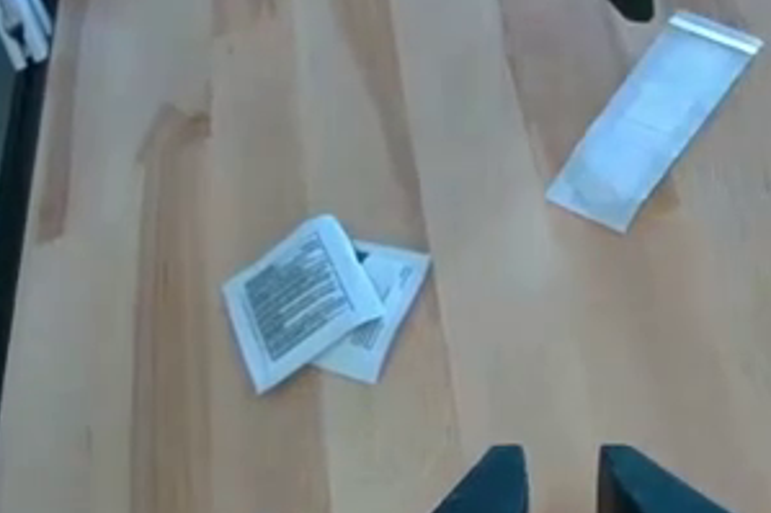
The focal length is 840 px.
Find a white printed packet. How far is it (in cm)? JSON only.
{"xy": [300, 297], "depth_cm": 30.4}
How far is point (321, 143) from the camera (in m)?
0.34
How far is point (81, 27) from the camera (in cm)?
43.9
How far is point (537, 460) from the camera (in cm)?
25.2
